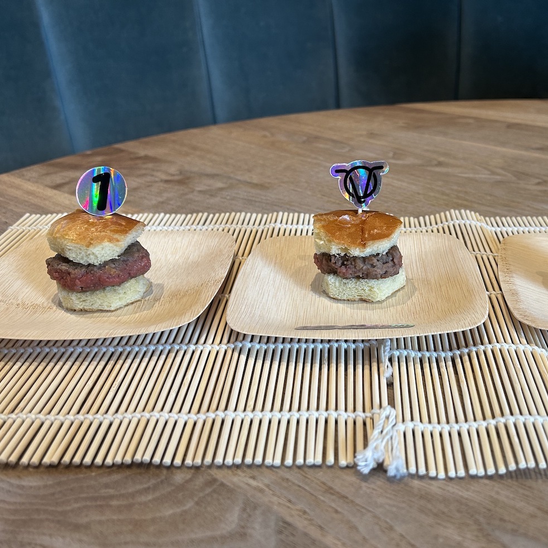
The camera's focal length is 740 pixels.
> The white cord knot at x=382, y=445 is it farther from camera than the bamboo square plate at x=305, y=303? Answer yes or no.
No.
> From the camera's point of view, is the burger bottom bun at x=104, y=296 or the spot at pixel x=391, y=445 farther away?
Probably the burger bottom bun at x=104, y=296.
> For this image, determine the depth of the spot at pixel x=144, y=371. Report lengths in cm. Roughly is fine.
Around 40 centimetres.
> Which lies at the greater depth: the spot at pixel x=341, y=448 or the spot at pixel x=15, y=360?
The spot at pixel x=15, y=360 is farther.
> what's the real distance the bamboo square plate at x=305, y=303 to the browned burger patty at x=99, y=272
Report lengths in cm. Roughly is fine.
Roughly 12 centimetres in a straight line.
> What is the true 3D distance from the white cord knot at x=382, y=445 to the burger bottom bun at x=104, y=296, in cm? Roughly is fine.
Somewhere around 20 centimetres.
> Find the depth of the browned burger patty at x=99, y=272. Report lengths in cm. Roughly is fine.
Around 44 centimetres.
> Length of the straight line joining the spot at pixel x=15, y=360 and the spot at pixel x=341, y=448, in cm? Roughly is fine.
They're about 19 centimetres apart.
